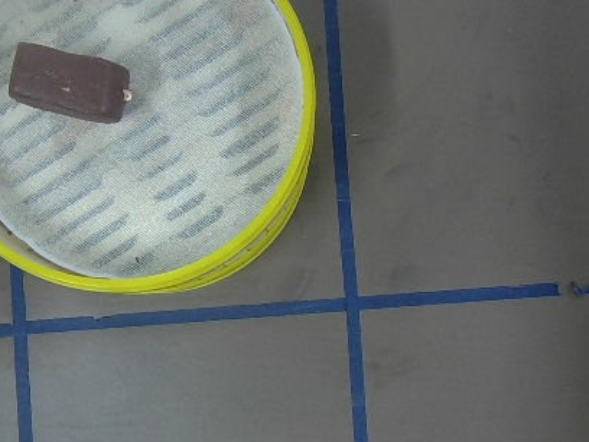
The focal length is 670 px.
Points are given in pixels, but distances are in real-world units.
- est. distance the spot at (80, 94) to the spot at (9, 371): 0.229 m
- distance camera to the spot at (523, 80): 0.498 m
- closest to lens, the spot at (80, 94) or the spot at (544, 432): the spot at (80, 94)
- camera-to-spot at (518, 126) distance: 0.495 m
- camera-to-spot at (361, 408) distance: 0.483 m
- straight-line distance the spot at (523, 80) to the spot at (214, 345): 0.302 m
- sensor-to-spot at (9, 371) distance: 0.488 m
- the spot at (214, 345) depth value: 0.488 m
